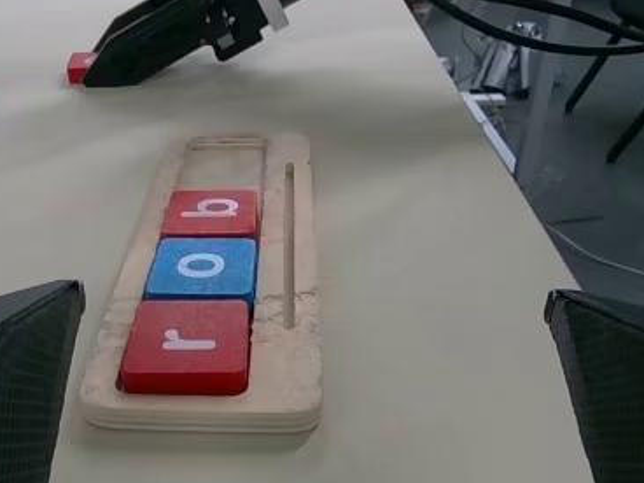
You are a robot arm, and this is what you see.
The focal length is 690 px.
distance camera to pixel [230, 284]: 8 in.
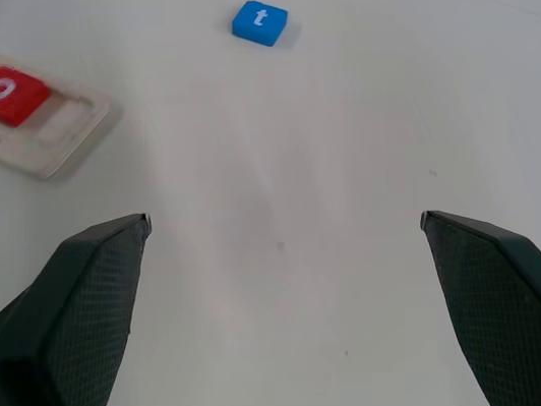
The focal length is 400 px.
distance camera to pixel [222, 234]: 8 in.
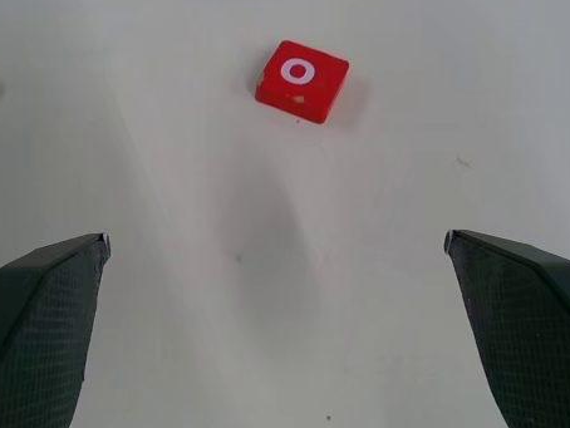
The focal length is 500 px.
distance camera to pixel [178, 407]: 6 in.
